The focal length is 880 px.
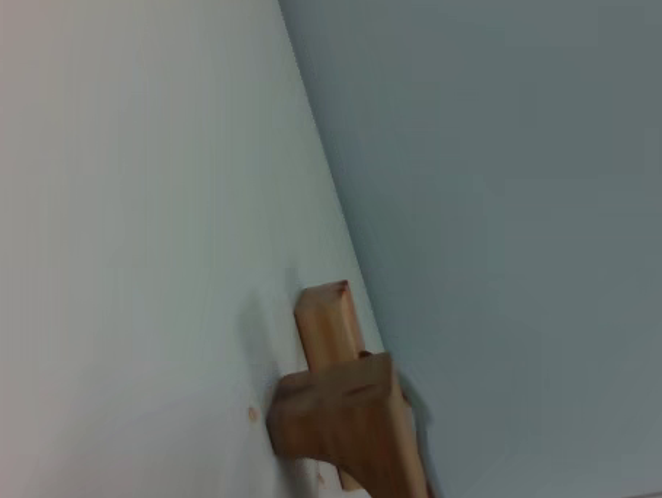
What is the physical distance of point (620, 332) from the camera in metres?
0.538

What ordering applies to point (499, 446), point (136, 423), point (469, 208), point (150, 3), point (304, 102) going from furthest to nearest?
point (499, 446)
point (469, 208)
point (304, 102)
point (150, 3)
point (136, 423)

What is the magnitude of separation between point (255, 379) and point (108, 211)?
7.4 cm

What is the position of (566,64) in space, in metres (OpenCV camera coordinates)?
(0.120, -0.094, 0.456)

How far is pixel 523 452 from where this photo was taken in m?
0.587

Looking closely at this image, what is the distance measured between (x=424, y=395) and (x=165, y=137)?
0.421 m

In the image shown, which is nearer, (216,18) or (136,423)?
(136,423)

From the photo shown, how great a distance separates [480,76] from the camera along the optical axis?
46.0 cm

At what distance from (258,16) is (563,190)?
221mm

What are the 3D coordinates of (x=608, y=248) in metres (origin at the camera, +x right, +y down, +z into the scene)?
(0.157, 0.000, 0.509)

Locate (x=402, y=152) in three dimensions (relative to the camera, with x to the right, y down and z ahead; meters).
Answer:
(0.039, -0.053, 0.482)

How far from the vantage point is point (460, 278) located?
522mm

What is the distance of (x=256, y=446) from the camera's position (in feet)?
0.598

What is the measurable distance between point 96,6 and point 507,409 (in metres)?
0.468

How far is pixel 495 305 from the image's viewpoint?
530 millimetres

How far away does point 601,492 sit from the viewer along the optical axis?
603 millimetres

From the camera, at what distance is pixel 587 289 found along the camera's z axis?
1.716 ft

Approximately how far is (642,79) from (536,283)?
0.129 m

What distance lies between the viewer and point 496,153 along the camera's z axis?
18.93 inches

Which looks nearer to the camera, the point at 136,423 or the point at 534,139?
the point at 136,423

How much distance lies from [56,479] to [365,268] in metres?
0.425

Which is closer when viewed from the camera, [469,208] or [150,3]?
[150,3]

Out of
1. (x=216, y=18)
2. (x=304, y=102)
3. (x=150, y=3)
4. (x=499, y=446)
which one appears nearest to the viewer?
(x=150, y=3)
